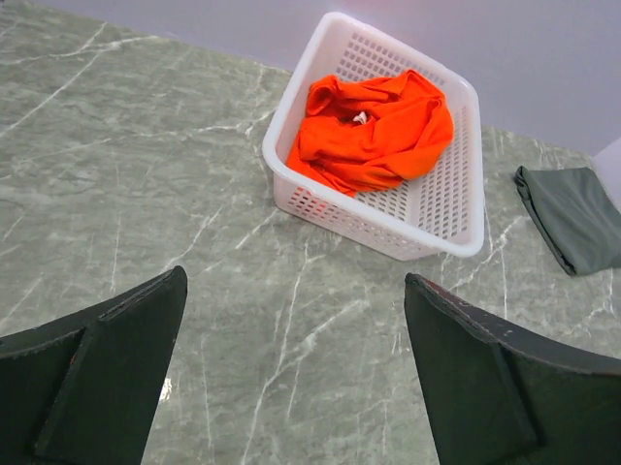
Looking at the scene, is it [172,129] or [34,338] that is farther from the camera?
[172,129]

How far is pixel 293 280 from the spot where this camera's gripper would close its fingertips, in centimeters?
28.6

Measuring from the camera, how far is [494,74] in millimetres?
657

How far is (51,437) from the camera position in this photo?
2.92 inches

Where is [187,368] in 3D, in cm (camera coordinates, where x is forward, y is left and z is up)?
(35.0, 11.2, -12.4)

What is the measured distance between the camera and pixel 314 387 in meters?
0.382

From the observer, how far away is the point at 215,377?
35.4 centimetres

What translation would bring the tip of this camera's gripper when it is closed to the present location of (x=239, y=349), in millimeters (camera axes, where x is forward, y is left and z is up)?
(225, 63, -95)

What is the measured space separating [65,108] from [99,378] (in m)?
0.459

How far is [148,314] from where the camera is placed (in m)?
0.116

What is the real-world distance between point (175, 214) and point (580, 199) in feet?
2.362

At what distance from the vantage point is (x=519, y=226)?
0.632 meters

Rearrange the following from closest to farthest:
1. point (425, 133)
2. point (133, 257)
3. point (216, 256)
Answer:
point (133, 257), point (216, 256), point (425, 133)

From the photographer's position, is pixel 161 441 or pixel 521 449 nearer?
pixel 521 449

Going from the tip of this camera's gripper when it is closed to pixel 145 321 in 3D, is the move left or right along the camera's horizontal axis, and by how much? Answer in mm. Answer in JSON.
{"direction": "left", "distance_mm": 43}

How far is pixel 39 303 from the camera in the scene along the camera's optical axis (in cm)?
33.3

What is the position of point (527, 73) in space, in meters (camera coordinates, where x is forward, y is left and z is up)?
(0.660, -0.384, 0.285)

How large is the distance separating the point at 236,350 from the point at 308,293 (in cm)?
10.3

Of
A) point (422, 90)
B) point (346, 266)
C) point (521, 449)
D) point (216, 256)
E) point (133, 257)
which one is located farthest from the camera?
point (422, 90)

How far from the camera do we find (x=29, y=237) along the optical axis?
0.356 meters

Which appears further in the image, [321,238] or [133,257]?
[321,238]

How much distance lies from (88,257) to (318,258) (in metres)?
0.245

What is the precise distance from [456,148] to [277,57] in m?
0.311

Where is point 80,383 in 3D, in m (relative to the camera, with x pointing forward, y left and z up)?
(0.082, 0.050, -0.033)

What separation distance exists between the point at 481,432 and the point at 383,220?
0.309m

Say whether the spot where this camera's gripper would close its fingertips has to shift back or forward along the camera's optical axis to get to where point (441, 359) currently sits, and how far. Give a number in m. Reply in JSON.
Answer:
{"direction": "back", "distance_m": 0.042}

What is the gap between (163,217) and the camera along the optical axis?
1.361ft
